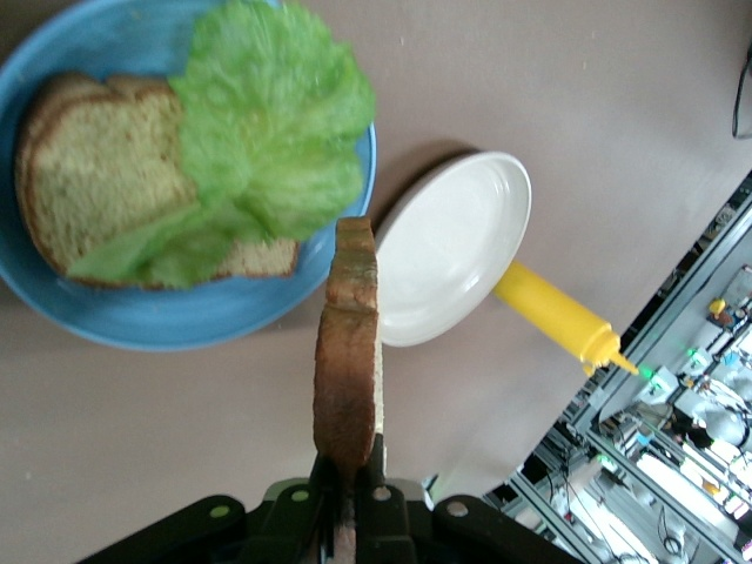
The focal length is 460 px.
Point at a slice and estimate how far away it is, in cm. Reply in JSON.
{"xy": [348, 396], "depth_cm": 12.7}
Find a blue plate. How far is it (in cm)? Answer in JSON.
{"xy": [100, 38], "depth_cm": 18.3}
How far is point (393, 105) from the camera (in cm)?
30.6
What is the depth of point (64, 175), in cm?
19.4
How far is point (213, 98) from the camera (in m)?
0.208
